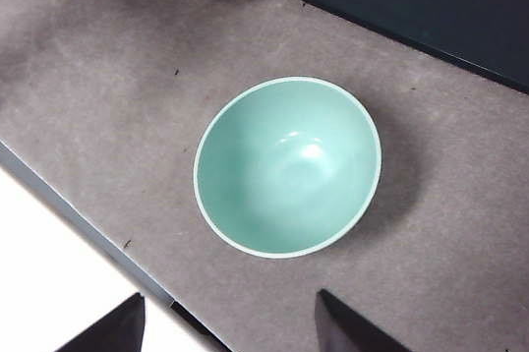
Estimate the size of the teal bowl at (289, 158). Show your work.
Real span ≈ 12.0 cm
Opposite edges: (194, 167), (380, 167)
Apparent span = 380 − 194 = 186 px
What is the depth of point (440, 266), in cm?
28.2
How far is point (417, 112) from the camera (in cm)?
31.3
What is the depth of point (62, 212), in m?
0.398
